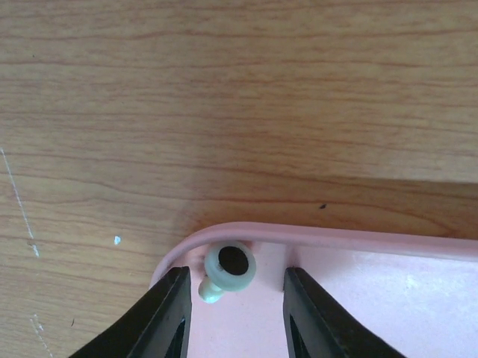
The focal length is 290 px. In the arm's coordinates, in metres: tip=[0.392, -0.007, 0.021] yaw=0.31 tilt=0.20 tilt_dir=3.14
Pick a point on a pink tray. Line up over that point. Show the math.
Pink tray: pixel (408, 286)
Spot straight below the gripper: (238, 285)
Gap right in the picture ~ 0.052 m
Gap up in the picture ~ 0.004 m
Picture right, in the arm's axes = (cos(yaw), sin(yaw)) = (cos(0.31), sin(0.31)) = (0.952, 0.305)
Picture up, in the arm's axes = (-sin(yaw), cos(yaw)) = (-0.305, 0.952)
Move = gap right * picture right + gap up * picture up = 0.052 * (0.952, 0.305) + 0.004 * (-0.305, 0.952) = (0.048, 0.020) m
Goal = tip + move = (0.392, -0.007) + (0.048, 0.020) = (0.440, 0.013) m
Length of the move = sqrt(0.048**2 + 0.020**2) = 0.052 m
Already lined up (within 0.02 m)? 0.052 >= 0.02, so no
